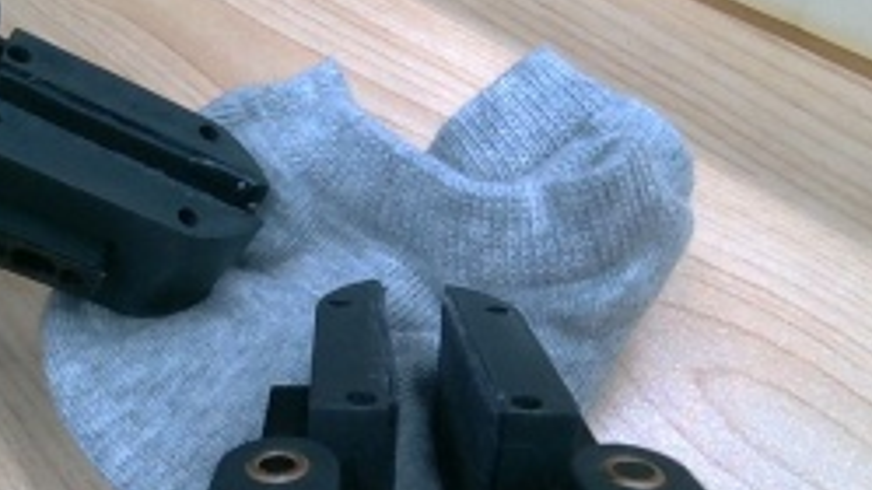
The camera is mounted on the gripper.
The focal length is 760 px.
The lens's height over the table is 4.3 in.
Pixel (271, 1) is 0.0 in above the table.
